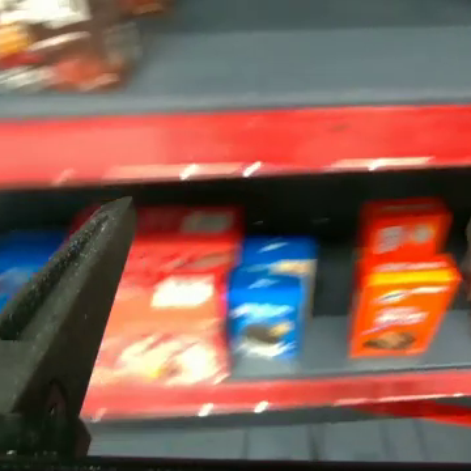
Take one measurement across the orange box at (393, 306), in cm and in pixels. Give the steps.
Real span ≈ 10.6 cm
Endpoints: (357, 306), (448, 306)
Apparent span = 448 - 357 = 91 px
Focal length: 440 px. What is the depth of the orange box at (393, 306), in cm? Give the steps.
Depth = focal length * real span / apparent span = 440 * 10.6 / 91 = 51.3 cm
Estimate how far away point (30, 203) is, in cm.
74.8
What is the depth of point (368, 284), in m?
0.483
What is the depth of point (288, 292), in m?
0.521
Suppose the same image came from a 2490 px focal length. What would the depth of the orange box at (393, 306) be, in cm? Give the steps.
Depth = focal length * real span / apparent span = 2490 * 10.6 / 91 = 290.0 cm
